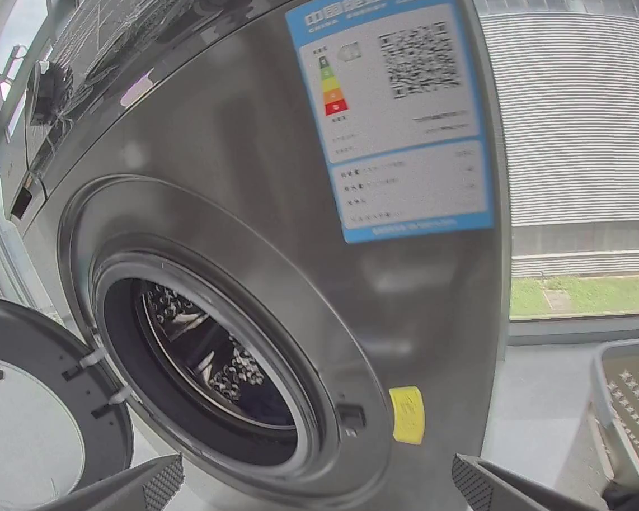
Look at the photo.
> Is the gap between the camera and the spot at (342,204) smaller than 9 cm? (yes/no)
no
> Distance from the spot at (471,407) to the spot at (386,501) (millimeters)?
166 mm
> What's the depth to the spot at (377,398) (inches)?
7 in
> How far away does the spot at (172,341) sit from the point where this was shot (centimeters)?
45 cm
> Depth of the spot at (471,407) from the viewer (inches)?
6 in
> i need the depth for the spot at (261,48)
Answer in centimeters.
12 cm
